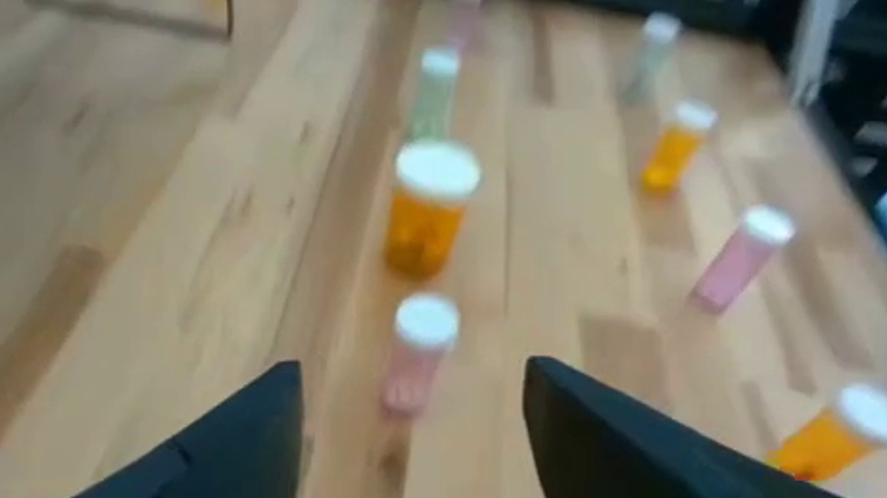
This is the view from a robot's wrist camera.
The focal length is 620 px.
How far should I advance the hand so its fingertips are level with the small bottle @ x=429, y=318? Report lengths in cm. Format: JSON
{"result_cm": 14.7}
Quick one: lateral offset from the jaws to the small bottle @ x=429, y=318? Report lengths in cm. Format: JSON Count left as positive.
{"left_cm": -2.0}
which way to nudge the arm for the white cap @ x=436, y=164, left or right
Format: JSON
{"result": "right"}
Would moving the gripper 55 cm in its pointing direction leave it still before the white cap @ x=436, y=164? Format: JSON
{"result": false}
